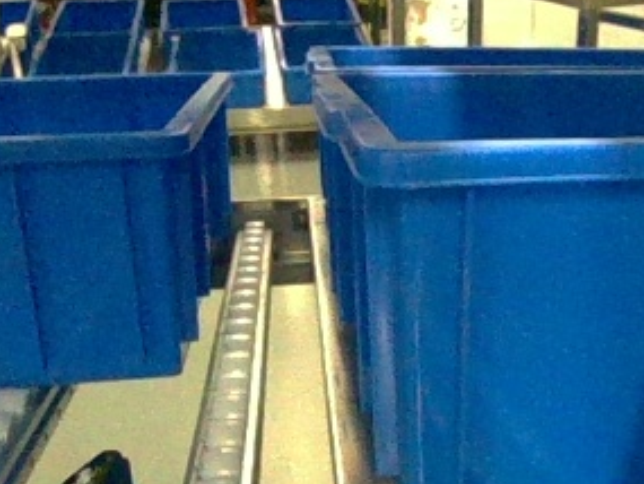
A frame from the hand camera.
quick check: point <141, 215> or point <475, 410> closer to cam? point <475, 410>
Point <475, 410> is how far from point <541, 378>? 31 mm
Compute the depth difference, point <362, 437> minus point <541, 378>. 105 mm
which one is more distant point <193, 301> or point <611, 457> point <193, 301>
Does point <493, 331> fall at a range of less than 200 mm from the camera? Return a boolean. false
